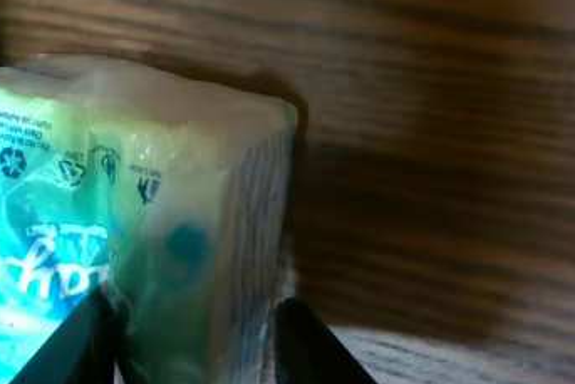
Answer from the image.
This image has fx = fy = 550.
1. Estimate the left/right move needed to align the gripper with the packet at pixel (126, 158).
11 millimeters left.
